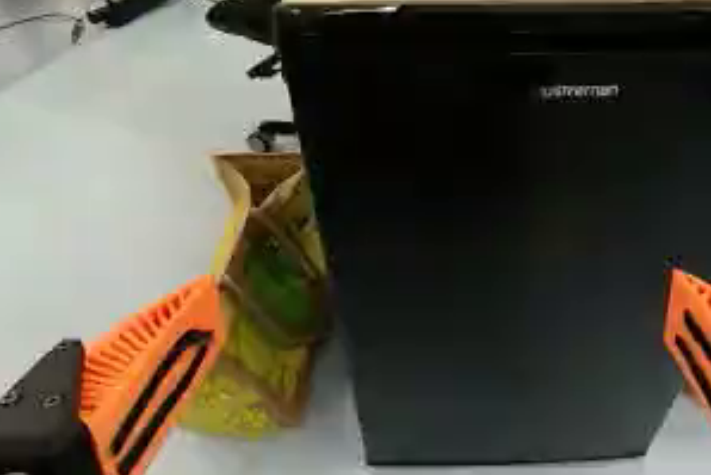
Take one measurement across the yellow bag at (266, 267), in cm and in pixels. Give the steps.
True size ≈ 48.6 cm
Edges: (246, 438), (281, 153)
Apparent size = sqrt((281 - 246)^2 + (438 - 153)^2) = 287 px
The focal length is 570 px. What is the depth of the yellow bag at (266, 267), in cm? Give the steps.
Depth = focal length * true size / apparent size = 570 * 48.6 / 287 = 96.5 cm
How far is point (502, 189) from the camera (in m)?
0.525
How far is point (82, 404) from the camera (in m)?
0.122
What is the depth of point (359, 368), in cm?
72.6
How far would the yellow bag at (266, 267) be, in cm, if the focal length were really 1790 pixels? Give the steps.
Depth = focal length * true size / apparent size = 1790 * 48.6 / 287 = 303.1 cm
